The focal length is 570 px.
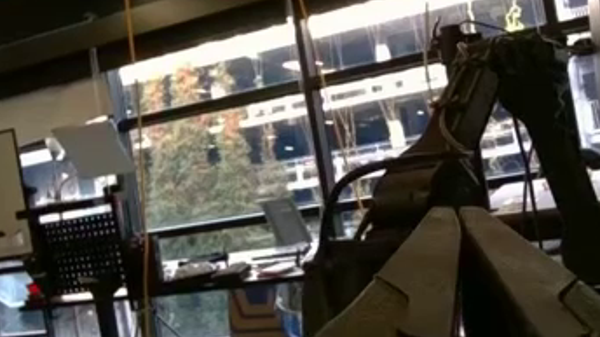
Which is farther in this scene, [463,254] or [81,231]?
[81,231]

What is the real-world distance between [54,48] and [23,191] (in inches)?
35.66

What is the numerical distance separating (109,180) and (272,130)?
1.028 m

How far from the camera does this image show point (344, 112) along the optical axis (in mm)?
3249

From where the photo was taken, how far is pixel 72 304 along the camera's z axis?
2577mm

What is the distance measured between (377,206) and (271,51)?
299.1cm

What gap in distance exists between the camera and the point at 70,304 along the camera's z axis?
8.467 feet

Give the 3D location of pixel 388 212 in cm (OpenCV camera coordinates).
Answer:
(7.1, 3.4, 44.3)

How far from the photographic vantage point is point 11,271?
395.7 cm

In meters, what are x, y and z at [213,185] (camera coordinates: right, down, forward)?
(-0.501, 0.100, 3.553)

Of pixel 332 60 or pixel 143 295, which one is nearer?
pixel 143 295

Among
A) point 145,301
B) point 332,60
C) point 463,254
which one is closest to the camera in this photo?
point 463,254

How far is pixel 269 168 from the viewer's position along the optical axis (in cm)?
342.7

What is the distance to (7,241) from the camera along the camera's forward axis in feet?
12.384

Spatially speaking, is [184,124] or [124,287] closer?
[124,287]

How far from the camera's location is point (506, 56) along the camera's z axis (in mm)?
524

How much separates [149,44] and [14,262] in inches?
64.19

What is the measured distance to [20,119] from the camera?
4003mm

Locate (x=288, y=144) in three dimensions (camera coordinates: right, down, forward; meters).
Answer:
(-0.052, -0.147, 3.375)

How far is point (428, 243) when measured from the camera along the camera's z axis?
8.7 cm

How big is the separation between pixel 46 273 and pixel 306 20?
181.0cm

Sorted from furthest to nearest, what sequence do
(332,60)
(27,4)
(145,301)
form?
(27,4)
(332,60)
(145,301)

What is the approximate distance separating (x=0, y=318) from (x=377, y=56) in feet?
9.964
